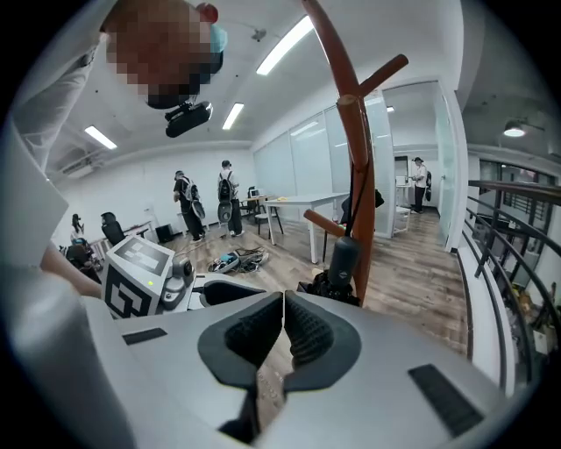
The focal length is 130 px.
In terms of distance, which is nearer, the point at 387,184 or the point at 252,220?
the point at 387,184

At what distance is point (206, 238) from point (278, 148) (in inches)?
124.10

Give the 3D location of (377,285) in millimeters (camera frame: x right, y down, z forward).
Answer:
(897, 564, 1069)

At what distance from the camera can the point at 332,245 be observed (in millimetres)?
1997

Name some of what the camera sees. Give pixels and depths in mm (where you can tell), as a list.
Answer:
- coat stand (356, 158): 138 mm
- umbrella (337, 262)

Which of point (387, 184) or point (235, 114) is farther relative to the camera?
point (235, 114)

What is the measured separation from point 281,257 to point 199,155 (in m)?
4.51

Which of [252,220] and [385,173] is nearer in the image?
[385,173]

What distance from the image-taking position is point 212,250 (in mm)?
2400

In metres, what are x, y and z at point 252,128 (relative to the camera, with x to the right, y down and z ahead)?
(-1.144, -3.431, 3.872)

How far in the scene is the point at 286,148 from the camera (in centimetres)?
316.0

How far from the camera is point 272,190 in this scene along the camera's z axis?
4146mm

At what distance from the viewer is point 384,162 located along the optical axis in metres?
1.62

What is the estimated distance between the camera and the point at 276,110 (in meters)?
2.96

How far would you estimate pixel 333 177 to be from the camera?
94.98 inches

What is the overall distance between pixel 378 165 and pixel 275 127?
9.627 feet

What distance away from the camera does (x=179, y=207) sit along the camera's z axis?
3.70 meters

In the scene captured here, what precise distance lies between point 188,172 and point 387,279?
5.56 meters
